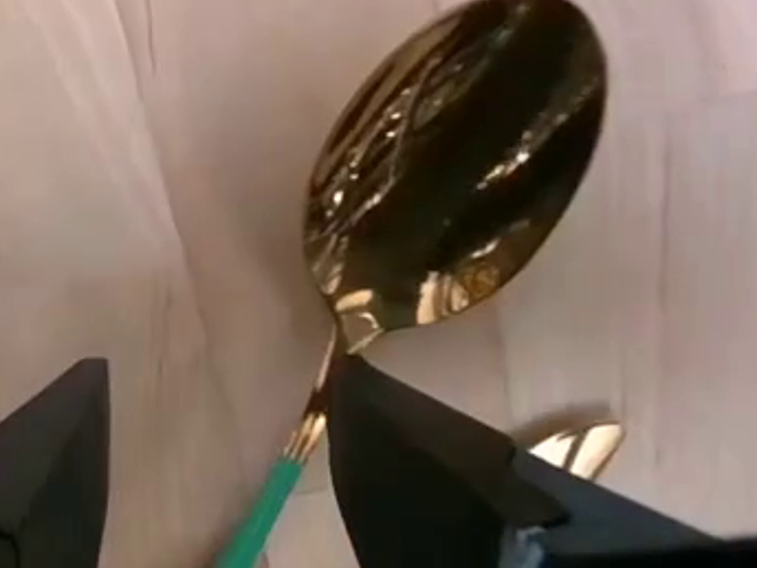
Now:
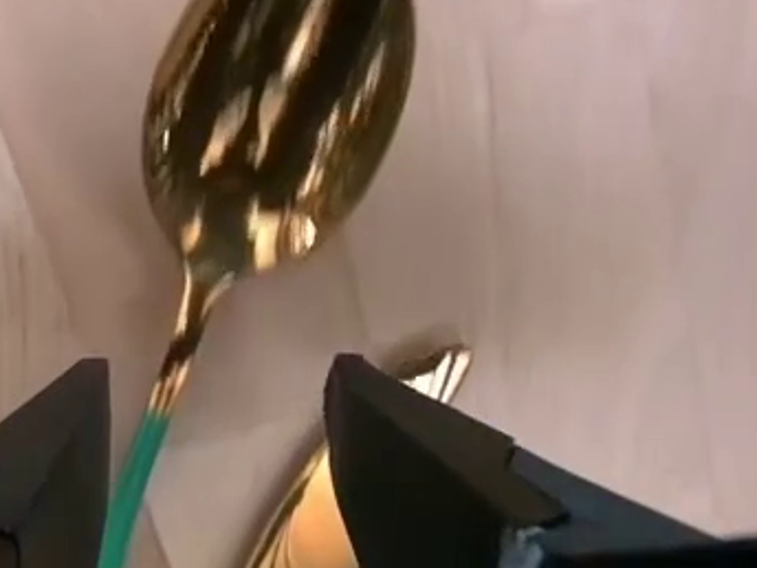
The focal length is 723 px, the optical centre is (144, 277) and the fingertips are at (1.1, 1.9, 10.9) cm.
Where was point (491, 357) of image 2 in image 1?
[645, 437]
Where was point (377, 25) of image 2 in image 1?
[562, 92]
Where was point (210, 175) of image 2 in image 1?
[369, 232]
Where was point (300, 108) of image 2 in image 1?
[471, 174]
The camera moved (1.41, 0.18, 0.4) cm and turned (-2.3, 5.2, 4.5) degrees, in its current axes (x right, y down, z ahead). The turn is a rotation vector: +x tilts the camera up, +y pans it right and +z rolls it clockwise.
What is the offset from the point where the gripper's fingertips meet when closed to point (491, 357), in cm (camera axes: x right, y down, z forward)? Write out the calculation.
Match in image 1: (645, 437)
Lens distortion: small
Corrected for the turn = (645, 437) rotated by (2.3, -5.2, -4.5) degrees = (559, 364)
Shift in x = 559 - 491 = 68 px
Pixels from centre = 559 - 144 = 415 px
Depth = (focal length * move right - pixels from centre * move ahead) / shift = (723 * 1.41 - 415 * 0.4) / 68 = (1019.43 - 166) / 68 = 853.43 / 68 = 12.6 cm
Right of the camera = (x - centre x) * depth / focal length = (491 - 144) * 12.6 / 723 = 6.0 cm
Down from the camera = (y - centre y) * depth / focal length = (357 - 277) * 12.6 / 723 = 1.4 cm
Offset = (right, down, depth) - fingertips = (6.0, 1.4, 12.6) - (1.1, 1.9, 10.9) = (4.9, -0.5, 1.7) cm
Between the fingers? no
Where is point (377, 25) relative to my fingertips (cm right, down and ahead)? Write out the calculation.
Match in image 1: (562, 92)
Lens distortion: small
Corrected for the turn = (562, 92) rotated by (2.3, -5.2, -4.5) degrees = (467, 41)
Shift in x = 467 - 377 = 90 px
Pixels from centre = 467 - 144 = 323 px
Depth = (focal length * move right - pixels from centre * move ahead) / shift = (723 * 1.41 - 323 * 0.4) / 90 = (1019.43 - 129.2) / 90 = 890.23 / 90 = 9.9 cm
Right of the camera = (x - centre x) * depth / focal length = (377 - 144) * 9.9 / 723 = 3.2 cm
Down from the camera = (y - centre y) * depth / focal length = (25 - 277) * 9.9 / 723 = -3.5 cm
Offset = (right, down, depth) - fingertips = (3.2, -3.5, 9.9) - (1.1, 1.9, 10.9) = (2.1, -5.4, -1.0) cm
Between the fingers? no
